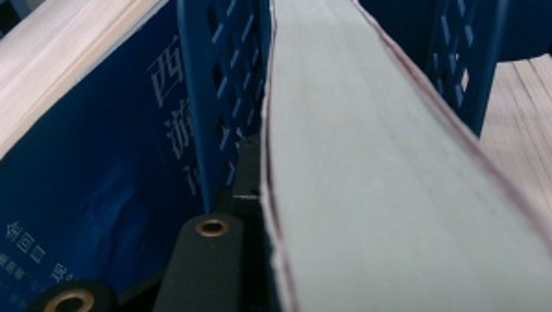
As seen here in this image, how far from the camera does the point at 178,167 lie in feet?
0.648

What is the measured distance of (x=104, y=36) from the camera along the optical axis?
0.138 meters

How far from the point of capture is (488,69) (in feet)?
0.331

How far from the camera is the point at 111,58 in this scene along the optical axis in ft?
0.432

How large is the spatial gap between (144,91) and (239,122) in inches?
1.57

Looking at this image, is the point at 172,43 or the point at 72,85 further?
the point at 172,43

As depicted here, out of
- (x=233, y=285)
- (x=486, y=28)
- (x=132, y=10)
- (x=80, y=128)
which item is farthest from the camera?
(x=132, y=10)

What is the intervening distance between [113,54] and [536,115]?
5.82 inches

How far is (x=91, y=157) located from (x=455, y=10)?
0.452 ft

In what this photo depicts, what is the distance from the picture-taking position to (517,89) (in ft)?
0.494

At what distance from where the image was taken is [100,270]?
0.479 ft

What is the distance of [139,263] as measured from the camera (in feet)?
0.558

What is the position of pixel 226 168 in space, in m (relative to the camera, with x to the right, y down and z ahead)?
(-0.019, 0.005, 0.154)

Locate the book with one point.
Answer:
[401, 194]

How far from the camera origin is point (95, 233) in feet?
0.466

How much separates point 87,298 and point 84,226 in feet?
0.266

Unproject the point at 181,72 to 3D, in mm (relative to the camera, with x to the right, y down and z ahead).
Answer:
(-43, -38, 182)

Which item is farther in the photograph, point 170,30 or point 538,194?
point 170,30
